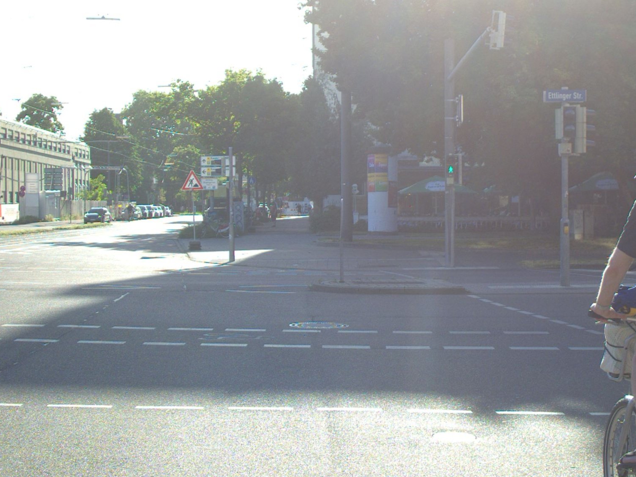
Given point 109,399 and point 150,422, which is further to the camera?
point 109,399

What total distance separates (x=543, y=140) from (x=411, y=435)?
34833mm

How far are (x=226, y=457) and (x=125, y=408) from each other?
2.39 metres

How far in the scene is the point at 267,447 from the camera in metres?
9.56

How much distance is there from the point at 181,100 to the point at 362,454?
230 ft

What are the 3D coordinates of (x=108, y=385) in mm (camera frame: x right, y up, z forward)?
(-1825, -1277, 12642)

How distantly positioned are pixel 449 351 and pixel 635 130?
28.1 meters

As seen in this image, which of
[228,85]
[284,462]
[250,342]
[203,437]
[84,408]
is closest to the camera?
[284,462]

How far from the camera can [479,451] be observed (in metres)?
9.55

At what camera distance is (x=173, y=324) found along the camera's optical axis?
18623mm

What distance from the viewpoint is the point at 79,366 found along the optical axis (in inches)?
552

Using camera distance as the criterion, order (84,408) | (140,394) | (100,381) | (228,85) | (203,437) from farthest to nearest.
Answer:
1. (228,85)
2. (100,381)
3. (140,394)
4. (84,408)
5. (203,437)

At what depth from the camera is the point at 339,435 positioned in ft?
32.8

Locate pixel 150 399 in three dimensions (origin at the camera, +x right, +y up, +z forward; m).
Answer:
(-1.37, -1.30, 11.82)

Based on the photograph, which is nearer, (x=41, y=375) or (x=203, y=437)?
(x=203, y=437)

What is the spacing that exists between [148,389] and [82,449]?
10.1ft

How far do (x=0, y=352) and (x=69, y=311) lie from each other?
17.4 feet

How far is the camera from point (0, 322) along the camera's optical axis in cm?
1847

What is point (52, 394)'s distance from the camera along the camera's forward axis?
39.5 feet

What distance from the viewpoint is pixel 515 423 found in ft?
35.5

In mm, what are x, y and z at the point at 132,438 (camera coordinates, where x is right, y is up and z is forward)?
(-1247, -1338, 9755)

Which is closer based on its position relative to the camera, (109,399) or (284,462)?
(284,462)

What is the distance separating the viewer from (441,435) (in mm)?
10164
